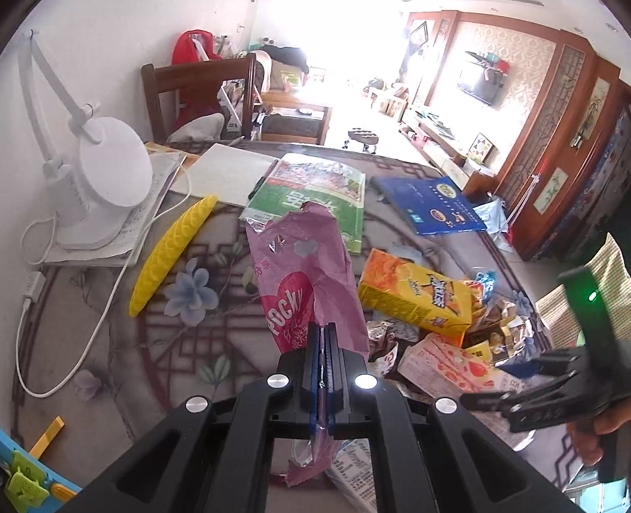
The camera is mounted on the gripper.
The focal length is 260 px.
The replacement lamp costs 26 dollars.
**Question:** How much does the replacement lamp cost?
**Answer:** 26 dollars

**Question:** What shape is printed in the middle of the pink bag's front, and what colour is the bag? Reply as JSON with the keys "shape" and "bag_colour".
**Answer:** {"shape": "heart", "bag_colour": "pink"}

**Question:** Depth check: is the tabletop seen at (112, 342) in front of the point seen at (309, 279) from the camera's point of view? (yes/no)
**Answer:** No

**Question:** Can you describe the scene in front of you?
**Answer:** You are at a cluttered table covered with a flower-patterned cloth, with your black gripper at a pink bag in the middle. Around it are a yellow packet, a pile of wrappers, a couple of books and a white lamp. Behind the table there are wooden chairs and a bright room with a wall-mounted screen.

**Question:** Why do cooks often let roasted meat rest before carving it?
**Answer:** Resting helps the meat keep more of its juices when it is cut.

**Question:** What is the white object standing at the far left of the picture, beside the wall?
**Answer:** A desk lamp

